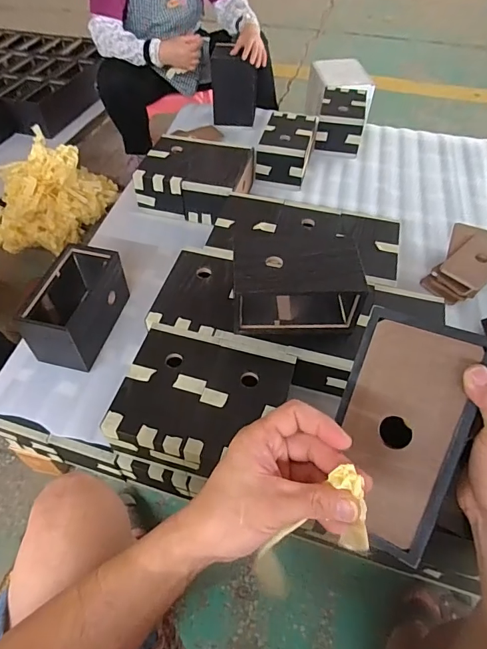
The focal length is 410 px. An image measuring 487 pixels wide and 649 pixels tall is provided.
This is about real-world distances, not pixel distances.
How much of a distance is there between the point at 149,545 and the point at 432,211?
1219mm

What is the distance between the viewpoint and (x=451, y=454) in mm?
362

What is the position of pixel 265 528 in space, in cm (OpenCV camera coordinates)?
(1.6, 14.7, 29.3)

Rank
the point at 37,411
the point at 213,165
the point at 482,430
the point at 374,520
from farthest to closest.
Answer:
the point at 213,165
the point at 37,411
the point at 374,520
the point at 482,430

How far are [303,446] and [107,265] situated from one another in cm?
64.7

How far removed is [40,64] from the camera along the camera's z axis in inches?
78.27

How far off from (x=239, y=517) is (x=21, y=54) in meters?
2.52

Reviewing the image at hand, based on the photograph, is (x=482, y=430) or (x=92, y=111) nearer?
(x=482, y=430)

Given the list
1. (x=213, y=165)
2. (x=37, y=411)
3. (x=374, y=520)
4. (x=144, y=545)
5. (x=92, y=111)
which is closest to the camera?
(x=144, y=545)

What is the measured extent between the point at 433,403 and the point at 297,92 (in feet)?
7.99

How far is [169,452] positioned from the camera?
61.6 centimetres

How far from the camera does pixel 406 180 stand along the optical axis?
1.33 m

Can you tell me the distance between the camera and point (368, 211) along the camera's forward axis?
3.999ft

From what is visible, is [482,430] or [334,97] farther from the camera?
[334,97]

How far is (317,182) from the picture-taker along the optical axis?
4.265 feet

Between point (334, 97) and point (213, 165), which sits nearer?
point (213, 165)

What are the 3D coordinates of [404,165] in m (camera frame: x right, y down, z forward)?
(0.523, -0.517, 1.389)

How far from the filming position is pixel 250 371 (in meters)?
0.71

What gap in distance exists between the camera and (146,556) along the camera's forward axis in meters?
0.31

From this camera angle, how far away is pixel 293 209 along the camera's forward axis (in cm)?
99.0

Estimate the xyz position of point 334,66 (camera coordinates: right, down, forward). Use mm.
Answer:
(374, -1057, 1754)

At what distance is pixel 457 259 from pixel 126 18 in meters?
1.37

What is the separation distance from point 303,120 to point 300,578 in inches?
50.08
